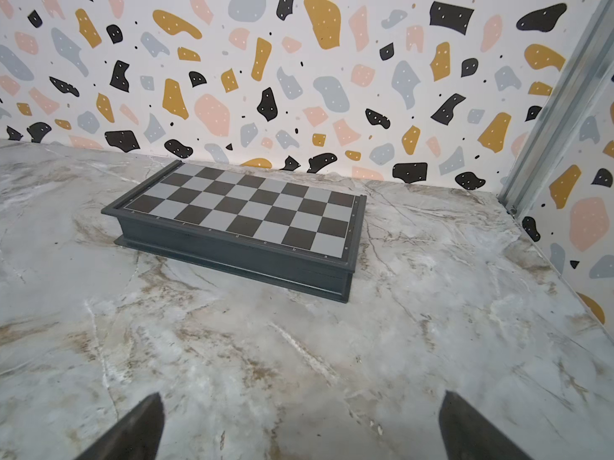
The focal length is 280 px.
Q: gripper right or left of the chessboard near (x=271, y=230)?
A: right
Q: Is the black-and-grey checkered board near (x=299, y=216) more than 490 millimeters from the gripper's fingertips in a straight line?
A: No
